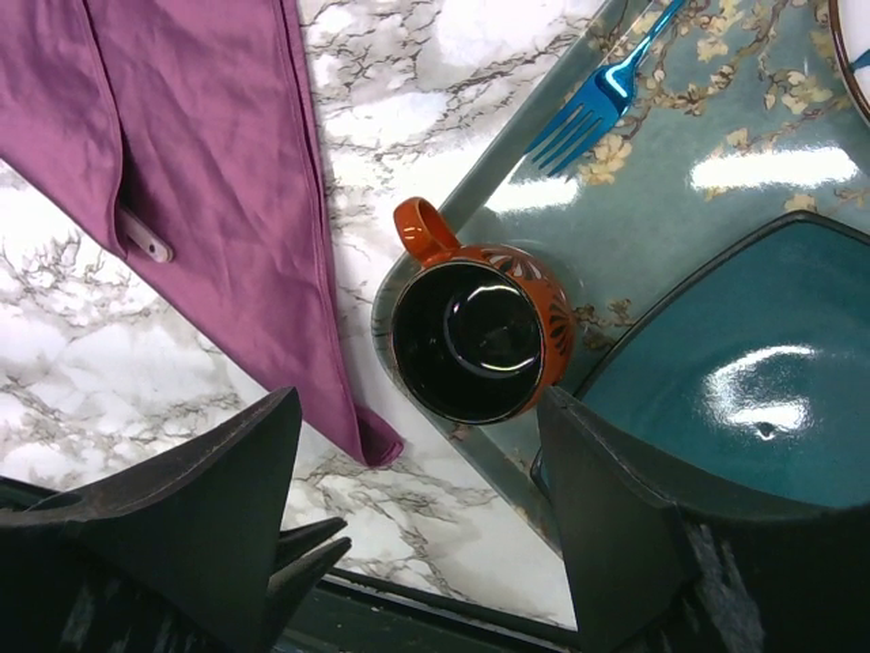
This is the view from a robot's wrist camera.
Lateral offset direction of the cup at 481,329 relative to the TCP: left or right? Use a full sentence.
To line up with the cup at 481,329, the gripper must shift right.
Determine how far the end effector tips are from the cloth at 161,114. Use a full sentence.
The distance from the fingertips to the cloth at 161,114 is 31.0 centimetres.
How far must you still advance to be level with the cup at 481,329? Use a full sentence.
Along where the gripper points, the separation between its tips and the cup at 481,329 is 9.3 centimetres.
